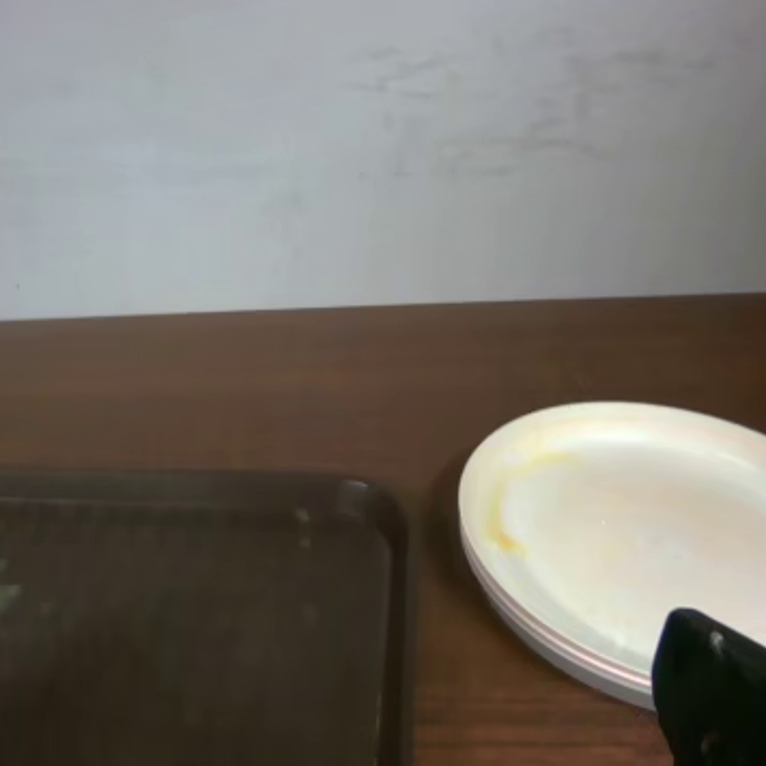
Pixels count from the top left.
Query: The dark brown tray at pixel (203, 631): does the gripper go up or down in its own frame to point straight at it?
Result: Down
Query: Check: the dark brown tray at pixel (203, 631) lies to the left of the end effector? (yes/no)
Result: Yes
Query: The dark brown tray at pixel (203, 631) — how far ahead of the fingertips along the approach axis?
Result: 16.7 centimeters
